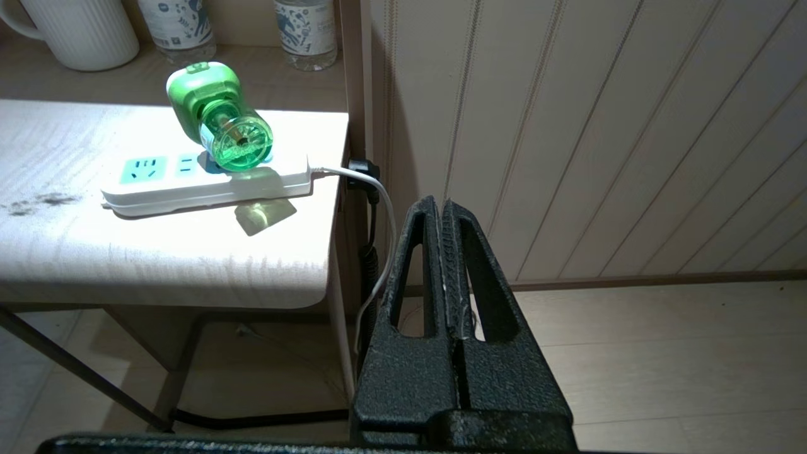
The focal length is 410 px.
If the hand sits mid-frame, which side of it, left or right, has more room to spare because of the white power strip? Right
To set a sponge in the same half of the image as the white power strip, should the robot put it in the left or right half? Left
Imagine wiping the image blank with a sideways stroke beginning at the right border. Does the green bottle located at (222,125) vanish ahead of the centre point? No
